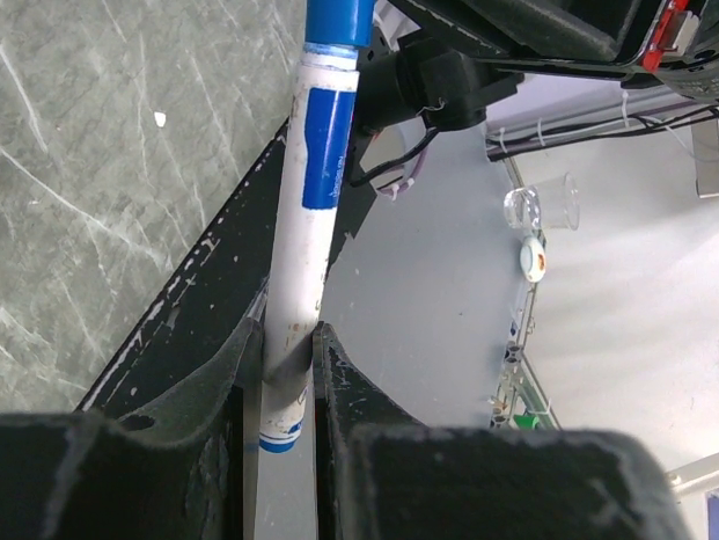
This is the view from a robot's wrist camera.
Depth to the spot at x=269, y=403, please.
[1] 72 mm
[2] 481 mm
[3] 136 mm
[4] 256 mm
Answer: 3
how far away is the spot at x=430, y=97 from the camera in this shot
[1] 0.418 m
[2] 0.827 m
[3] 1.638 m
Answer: 1
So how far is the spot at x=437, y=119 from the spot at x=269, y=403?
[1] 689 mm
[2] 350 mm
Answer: 2
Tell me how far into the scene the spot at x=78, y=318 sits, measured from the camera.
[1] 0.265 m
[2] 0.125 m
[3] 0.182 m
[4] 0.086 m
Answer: 1
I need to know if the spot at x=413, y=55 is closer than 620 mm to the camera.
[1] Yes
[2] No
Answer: 1
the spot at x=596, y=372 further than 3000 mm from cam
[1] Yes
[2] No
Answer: 2
